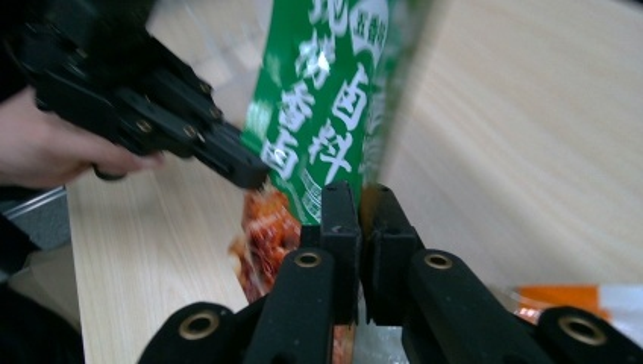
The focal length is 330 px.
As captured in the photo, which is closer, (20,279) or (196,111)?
(196,111)

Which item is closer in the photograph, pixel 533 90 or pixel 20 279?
pixel 533 90

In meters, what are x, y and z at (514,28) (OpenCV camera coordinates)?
(0.211, -0.168, 0.357)

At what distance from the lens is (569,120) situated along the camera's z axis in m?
0.283

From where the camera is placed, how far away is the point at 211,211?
285 mm

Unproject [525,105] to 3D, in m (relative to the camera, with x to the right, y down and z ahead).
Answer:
(0.186, -0.070, 0.298)

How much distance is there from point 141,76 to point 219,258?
0.466ft

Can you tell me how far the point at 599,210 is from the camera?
0.238 meters

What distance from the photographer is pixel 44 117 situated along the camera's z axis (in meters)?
0.188

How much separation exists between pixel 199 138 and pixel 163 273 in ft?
0.445

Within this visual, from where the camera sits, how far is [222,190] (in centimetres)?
29.5

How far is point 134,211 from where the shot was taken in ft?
0.971

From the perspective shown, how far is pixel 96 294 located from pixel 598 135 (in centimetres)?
42.6

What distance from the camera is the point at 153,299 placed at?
0.817 feet

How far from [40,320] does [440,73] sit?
0.473 m

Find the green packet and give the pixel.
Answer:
[322,114]

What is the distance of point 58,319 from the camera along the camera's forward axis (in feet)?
1.121

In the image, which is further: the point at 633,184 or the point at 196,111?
the point at 633,184
